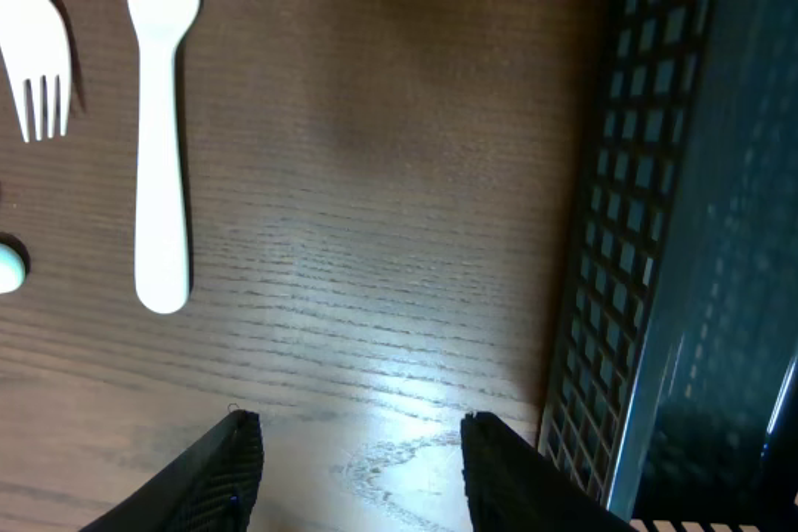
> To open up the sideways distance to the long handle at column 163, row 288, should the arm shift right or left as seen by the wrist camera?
Right
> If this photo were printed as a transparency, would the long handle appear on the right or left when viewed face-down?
Right
